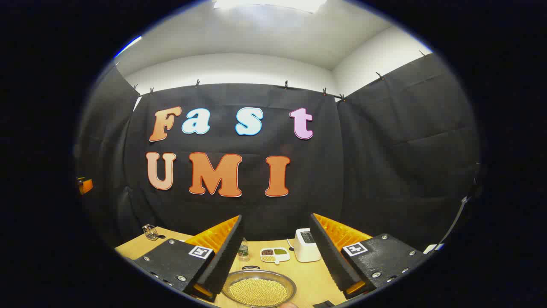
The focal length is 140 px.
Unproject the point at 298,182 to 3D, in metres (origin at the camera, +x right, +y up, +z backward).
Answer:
(0.178, -0.191, -0.924)

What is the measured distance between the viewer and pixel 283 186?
90.0 cm

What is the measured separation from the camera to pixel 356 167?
86.5 cm

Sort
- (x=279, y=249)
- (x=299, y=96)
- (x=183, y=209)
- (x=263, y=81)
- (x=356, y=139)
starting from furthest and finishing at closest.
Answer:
(x=263, y=81)
(x=299, y=96)
(x=356, y=139)
(x=183, y=209)
(x=279, y=249)

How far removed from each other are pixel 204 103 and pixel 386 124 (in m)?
1.288

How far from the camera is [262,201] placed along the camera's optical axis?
0.854 meters

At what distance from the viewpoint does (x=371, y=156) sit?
750mm

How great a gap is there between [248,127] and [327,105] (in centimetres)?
74.7

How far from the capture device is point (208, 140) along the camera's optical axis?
2.681 feet

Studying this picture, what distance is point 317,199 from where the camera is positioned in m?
0.917

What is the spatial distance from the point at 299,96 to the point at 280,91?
6.40 inches

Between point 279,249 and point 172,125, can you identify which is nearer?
point 279,249

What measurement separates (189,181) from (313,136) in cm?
95.5

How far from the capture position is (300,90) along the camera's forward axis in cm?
104.9

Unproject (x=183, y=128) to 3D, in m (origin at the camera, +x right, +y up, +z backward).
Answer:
(-0.630, 0.229, -0.791)

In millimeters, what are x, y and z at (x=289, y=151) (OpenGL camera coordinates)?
(116, 48, -943)

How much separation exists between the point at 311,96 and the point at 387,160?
2.798 feet

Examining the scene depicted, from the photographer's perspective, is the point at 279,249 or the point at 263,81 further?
the point at 263,81

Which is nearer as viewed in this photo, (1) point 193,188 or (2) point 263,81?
(1) point 193,188

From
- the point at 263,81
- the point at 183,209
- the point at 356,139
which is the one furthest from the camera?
the point at 263,81

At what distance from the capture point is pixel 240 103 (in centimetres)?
90.9

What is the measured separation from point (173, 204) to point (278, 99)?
3.864 feet

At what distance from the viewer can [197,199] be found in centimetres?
75.5
